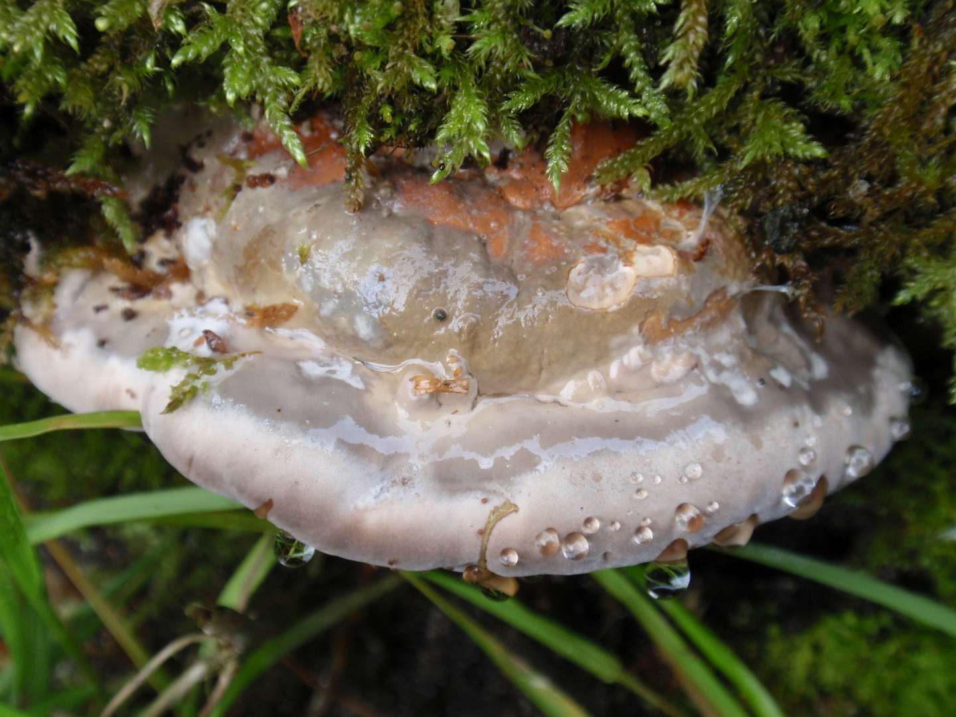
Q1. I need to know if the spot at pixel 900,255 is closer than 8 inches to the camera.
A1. Yep

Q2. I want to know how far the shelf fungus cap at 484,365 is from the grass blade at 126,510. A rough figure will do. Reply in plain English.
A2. I get 2 inches.

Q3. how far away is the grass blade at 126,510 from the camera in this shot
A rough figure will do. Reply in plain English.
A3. 4 inches, roughly.

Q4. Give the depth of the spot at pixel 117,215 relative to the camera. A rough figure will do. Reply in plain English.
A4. I'd estimate 4 inches.

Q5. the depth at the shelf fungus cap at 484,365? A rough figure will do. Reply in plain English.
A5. Roughly 3 inches.

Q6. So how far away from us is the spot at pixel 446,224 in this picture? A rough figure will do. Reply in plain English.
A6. Its depth is about 3 inches.

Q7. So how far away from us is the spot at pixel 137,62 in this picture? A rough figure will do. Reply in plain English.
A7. It's 3 inches away.

